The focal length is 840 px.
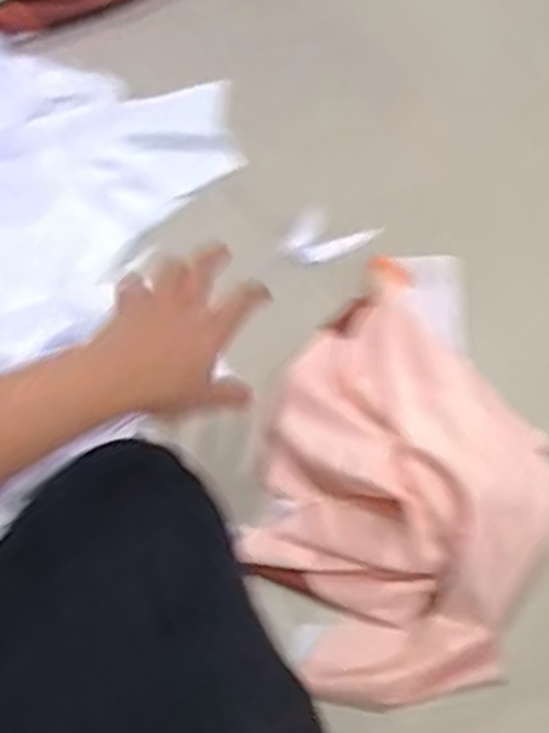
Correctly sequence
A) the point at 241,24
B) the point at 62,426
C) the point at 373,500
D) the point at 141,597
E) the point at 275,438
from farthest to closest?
the point at 241,24 > the point at 275,438 > the point at 373,500 > the point at 141,597 > the point at 62,426

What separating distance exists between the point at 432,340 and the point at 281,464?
0.540 ft

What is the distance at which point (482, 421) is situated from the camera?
653 millimetres

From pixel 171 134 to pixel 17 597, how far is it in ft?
1.766

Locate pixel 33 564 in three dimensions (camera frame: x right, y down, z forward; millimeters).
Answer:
(-147, 125, 531)

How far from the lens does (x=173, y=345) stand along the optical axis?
51.5 cm

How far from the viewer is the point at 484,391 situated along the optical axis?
67.4 cm

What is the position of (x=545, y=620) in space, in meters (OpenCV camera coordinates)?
(0.194, 0.182, 0.565)

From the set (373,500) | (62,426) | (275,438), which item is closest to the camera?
(62,426)

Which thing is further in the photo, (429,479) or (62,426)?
(429,479)

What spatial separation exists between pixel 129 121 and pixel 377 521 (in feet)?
1.703

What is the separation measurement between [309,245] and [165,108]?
23.7 cm

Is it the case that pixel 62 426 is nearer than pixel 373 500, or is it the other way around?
pixel 62 426

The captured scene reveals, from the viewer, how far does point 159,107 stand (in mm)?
934

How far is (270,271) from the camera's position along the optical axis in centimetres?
79.6

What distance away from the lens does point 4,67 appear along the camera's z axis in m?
0.997

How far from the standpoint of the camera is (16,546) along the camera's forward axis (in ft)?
1.755

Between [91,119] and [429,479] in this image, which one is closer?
[429,479]

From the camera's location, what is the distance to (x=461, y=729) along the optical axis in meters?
0.545

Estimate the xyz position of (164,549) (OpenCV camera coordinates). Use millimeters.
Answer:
(-70, 118, 541)

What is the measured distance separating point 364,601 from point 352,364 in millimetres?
203

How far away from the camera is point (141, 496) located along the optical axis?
548mm

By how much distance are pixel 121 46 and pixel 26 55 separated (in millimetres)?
101
